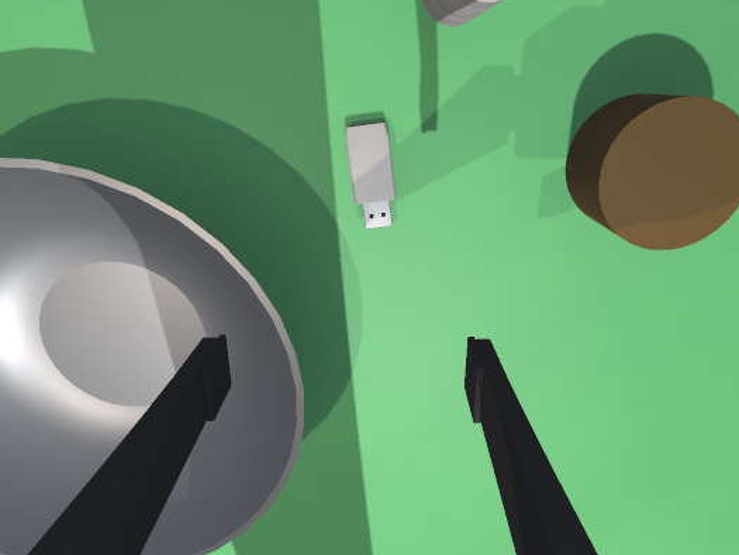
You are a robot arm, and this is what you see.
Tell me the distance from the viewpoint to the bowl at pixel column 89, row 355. 25.1 centimetres, roughly.
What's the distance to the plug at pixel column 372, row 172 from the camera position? 21.4 centimetres, roughly.
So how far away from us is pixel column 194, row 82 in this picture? Close to 20.8 centimetres.
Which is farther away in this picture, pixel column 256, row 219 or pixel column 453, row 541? Pixel column 453, row 541 is further away.
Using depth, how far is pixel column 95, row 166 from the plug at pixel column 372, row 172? 12.1 centimetres or so.
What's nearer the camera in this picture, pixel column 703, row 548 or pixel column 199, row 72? The closer one is pixel column 199, row 72.
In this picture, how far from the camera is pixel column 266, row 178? Maybe 22.2 centimetres.
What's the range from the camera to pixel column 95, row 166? Roughly 22.1 centimetres from the viewpoint.
